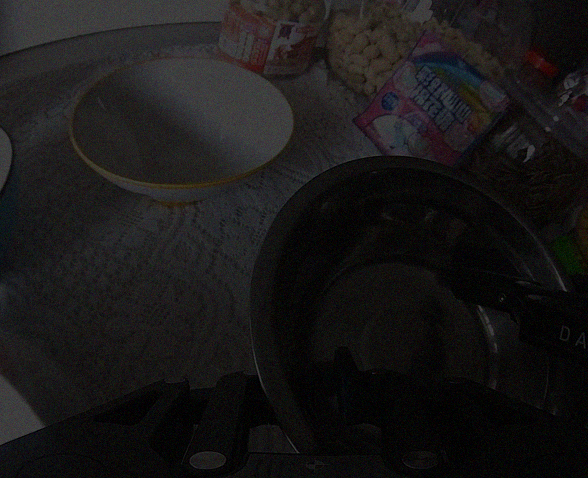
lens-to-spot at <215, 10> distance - 138.5 cm
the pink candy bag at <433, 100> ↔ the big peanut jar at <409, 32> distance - 9.8 cm
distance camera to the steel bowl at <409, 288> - 17.0 cm
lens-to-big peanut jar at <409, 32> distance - 34.5 cm
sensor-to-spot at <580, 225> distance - 26.6 cm
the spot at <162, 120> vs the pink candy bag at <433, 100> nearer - the spot at <162, 120>
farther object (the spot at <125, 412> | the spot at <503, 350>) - the spot at <503, 350>
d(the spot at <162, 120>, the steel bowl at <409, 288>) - 22.8 cm
